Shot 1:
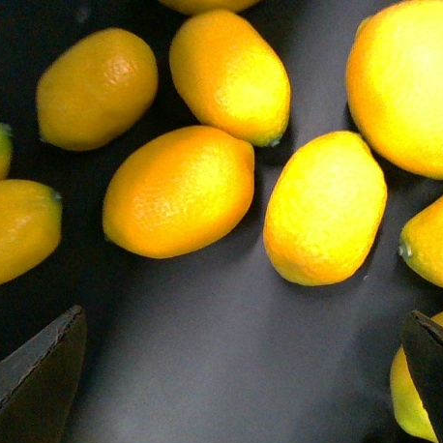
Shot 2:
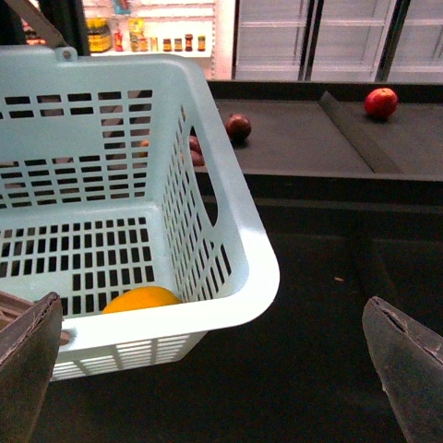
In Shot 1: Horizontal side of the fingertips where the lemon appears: right
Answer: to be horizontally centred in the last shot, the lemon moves right.
